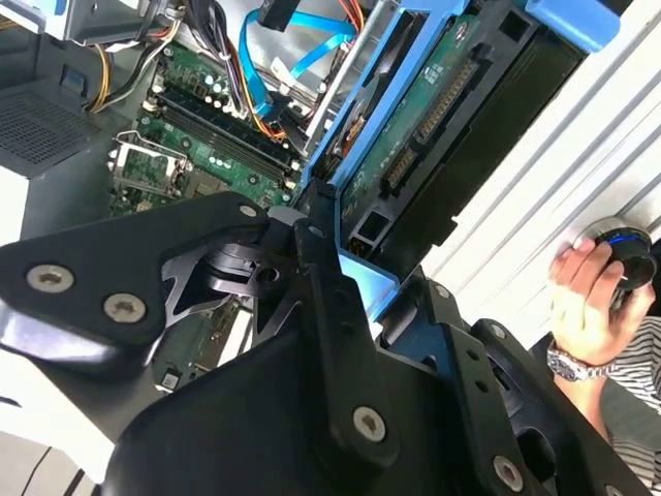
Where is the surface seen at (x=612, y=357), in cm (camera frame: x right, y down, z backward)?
(33.1, 12.9, -47.2)

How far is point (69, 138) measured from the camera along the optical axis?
34.2 cm

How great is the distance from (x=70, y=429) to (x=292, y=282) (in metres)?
0.052

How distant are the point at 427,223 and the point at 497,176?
1.113 ft

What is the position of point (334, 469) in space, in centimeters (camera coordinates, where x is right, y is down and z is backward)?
(0.1, 3.3, -6.0)

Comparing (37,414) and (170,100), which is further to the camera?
(170,100)

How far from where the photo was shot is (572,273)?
0.429m

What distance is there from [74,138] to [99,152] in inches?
1.11

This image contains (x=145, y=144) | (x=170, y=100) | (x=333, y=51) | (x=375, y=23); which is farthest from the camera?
(x=145, y=144)

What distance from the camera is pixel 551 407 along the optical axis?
0.097 metres

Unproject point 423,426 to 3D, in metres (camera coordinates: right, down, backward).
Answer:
(0.018, 0.034, -0.076)

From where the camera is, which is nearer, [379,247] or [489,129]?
[489,129]

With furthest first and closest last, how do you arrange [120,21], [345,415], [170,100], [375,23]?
[170,100] > [120,21] > [375,23] > [345,415]

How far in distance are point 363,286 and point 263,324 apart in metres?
0.036

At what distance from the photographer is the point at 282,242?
0.116 m

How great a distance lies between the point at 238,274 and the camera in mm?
108

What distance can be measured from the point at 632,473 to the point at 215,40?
1.098 ft

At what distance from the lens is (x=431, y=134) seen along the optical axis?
0.371ft

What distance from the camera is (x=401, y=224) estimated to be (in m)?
0.124

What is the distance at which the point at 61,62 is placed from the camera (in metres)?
0.385

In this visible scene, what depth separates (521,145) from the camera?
1.326ft

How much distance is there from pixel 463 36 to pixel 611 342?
46.6cm

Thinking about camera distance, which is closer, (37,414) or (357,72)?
(37,414)
